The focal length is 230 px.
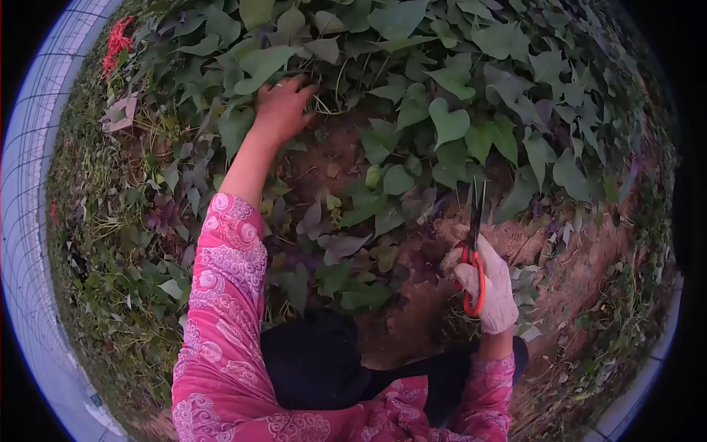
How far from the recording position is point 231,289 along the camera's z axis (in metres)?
0.209

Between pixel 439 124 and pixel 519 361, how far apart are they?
501mm

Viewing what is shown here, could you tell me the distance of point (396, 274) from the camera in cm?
46.3

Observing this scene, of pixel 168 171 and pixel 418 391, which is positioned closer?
pixel 418 391

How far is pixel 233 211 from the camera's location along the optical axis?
25.8 cm

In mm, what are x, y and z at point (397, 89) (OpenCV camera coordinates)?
(83, -208, 312)

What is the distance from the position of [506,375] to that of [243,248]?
417mm

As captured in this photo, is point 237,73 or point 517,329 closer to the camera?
point 237,73

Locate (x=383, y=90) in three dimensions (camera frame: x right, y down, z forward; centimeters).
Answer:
(6.2, -20.6, 31.8)

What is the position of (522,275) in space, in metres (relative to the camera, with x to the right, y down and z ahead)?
(0.490, 0.154, 0.469)

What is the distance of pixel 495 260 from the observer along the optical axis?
23.6 cm

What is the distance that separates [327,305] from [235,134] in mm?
336

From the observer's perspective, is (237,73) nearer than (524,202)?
Yes

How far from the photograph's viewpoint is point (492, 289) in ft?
0.714

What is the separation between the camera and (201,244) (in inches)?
9.62

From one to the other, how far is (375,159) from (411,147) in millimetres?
69

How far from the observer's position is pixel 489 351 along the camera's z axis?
9.48 inches

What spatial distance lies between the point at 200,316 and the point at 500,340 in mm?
376

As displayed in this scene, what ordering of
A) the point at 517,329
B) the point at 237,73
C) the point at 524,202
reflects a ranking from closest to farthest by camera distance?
1. the point at 237,73
2. the point at 524,202
3. the point at 517,329

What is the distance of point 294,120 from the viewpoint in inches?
12.24

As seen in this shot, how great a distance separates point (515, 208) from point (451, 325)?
0.309 meters

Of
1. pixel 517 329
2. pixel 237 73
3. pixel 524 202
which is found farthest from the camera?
pixel 517 329

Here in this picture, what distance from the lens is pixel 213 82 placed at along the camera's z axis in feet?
0.984
